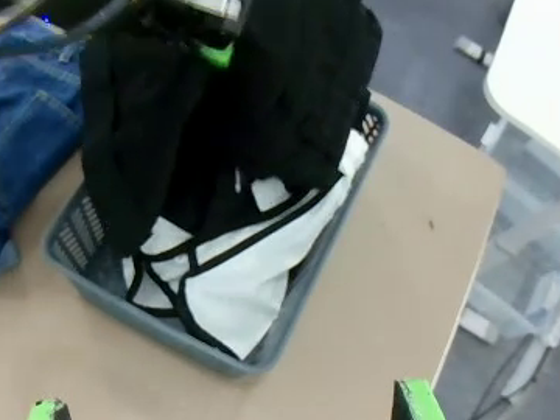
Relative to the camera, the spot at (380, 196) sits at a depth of 67 cm.
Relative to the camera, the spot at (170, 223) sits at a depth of 50 cm.
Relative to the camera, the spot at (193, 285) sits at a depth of 52 cm.
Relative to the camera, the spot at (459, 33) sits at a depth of 209 cm.
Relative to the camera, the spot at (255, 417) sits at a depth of 54 cm.
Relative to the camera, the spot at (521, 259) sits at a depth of 172 cm.
